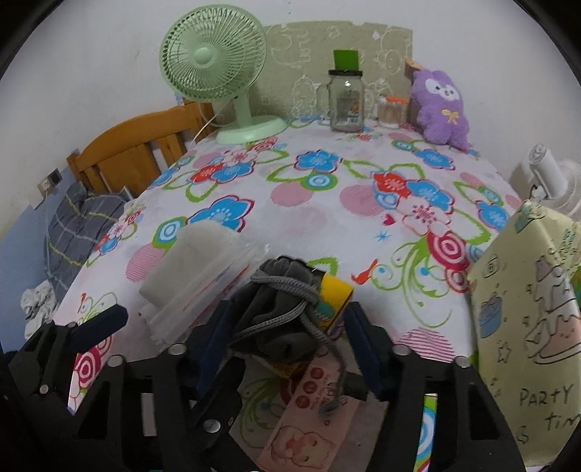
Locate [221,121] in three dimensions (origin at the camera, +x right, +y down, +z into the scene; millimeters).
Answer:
(-203, -385, 579)

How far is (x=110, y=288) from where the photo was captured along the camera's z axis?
0.203 metres

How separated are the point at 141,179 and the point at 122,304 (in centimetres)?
79.0

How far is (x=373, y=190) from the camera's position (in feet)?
0.865

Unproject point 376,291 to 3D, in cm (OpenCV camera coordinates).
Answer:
(7.1, 3.4, 16.9)

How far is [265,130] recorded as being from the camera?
1.457ft

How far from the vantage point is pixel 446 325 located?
136 mm

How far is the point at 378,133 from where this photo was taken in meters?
0.415

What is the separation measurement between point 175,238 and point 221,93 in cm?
30.8

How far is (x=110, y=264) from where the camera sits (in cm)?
23.2

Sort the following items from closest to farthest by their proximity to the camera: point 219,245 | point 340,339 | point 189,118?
point 340,339 < point 219,245 < point 189,118

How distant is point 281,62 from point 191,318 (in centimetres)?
61.2

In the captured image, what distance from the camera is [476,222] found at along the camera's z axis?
205 mm

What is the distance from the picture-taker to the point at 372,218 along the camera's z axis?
0.228 meters

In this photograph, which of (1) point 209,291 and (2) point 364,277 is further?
(2) point 364,277

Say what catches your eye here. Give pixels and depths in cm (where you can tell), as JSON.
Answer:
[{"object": "pink card", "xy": [309, 428], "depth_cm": 9.8}, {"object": "dark grey drawstring pouch", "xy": [283, 309], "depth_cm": 11.1}, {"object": "pale green gift bag", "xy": [527, 327]}, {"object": "clear plastic bag", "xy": [196, 261]}, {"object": "yellow box", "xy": [336, 296], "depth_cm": 14.4}, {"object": "purple plush toy", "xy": [443, 105], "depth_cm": 32.3}]

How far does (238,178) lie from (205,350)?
0.292 meters

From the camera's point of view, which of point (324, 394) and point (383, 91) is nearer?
point (324, 394)
